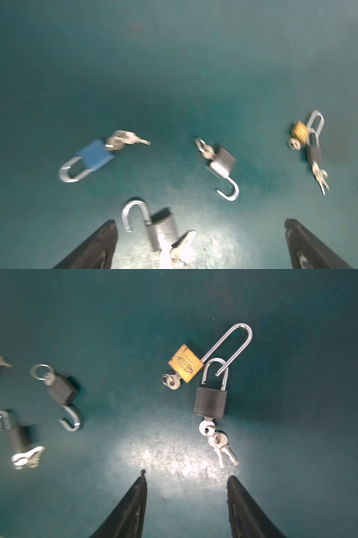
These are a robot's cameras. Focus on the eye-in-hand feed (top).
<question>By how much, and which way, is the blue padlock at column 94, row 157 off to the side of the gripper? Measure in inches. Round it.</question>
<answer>left: 4 inches</answer>
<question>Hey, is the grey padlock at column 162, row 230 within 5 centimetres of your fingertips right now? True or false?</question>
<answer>false</answer>
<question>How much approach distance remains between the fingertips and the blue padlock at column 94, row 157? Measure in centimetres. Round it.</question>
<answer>9 centimetres</answer>
